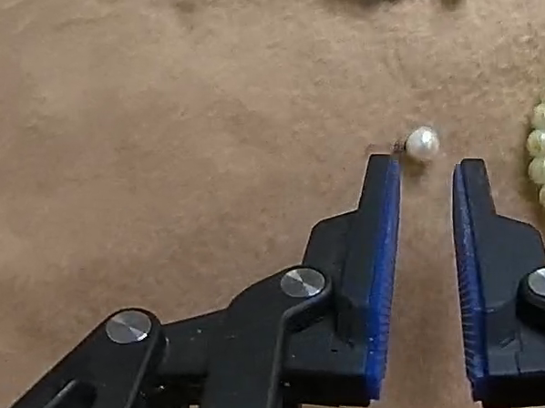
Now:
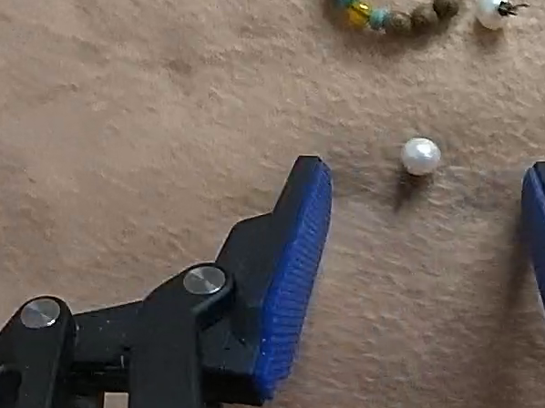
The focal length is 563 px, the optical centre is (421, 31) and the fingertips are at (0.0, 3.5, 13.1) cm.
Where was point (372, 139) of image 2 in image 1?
[348, 71]
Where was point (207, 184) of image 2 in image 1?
[202, 104]
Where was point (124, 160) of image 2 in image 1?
[128, 83]
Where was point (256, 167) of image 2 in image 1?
[246, 91]
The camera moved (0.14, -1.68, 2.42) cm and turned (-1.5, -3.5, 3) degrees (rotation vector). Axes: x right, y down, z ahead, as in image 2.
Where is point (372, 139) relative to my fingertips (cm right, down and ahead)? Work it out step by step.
Same point in image 1: (348, 71)
Lens distortion: small
Corrected for the turn = (348, 71) rotated by (1.5, 3.5, -3) degrees = (385, 59)
Disparity in y = 59 - 139 = -80 px
Pixels from centre = 59 - 31 = 28 px
Depth = (focal length × move down - pixels from centre × move ahead) / disparity = (563 × (-1.68) - 28 × 2.42) / (-80) = (-945.84 - 67.76) / (-80) = -1013.6 / (-80) = 12.7 cm
Right of the camera = (x - centre x) × depth / focal length = (372 - 421) × 12.7 / 563 = -1.1 cm
Down from the camera = (y - centre y) × depth / focal length = (139 - 31) × 12.7 / 563 = 2.4 cm
From the fingertips = (right, down, depth) - fingertips = (-1.1, 2.4, 12.7) - (0.0, 3.5, 13.1) = (-1.1, -1.1, -0.4) cm
Is that point where the fingertips would close? maybe
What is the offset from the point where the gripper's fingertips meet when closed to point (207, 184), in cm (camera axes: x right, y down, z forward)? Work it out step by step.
Same point in image 1: (202, 104)
Lens distortion: too large to triangulate
Depth ≈ 12.1 cm
Right of the camera ≈ -5.0 cm
Down from the camera ≈ 3.6 cm
From the fingertips = (right, down, depth) - fingertips = (-5.0, 3.6, 12.1) - (0.0, 3.5, 13.1) = (-5.0, 0.1, -1.0) cm
Is that point where the fingertips would close? maybe
